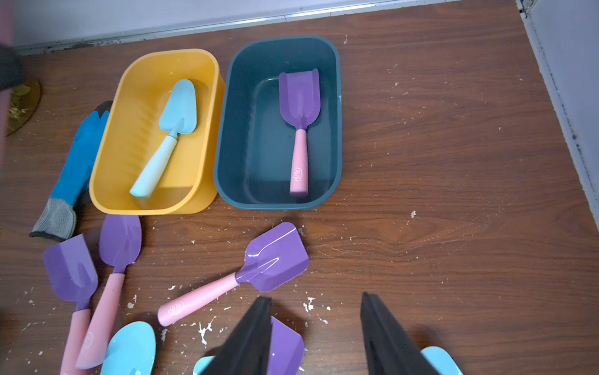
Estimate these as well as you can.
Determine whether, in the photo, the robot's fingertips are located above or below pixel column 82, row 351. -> In the photo, the robot's fingertips are above pixel column 82, row 351.
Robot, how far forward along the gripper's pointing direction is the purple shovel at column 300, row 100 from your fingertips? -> Roughly 0.308 m ahead of the tips.
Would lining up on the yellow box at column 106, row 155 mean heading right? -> no
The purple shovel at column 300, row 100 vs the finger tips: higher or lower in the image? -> In the image, the purple shovel at column 300, row 100 appears higher than the finger tips.
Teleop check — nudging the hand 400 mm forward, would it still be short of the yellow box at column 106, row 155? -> no
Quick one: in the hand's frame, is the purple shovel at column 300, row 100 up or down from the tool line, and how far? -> The gripper should go 0.053 m up.
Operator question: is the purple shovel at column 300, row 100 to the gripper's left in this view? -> yes
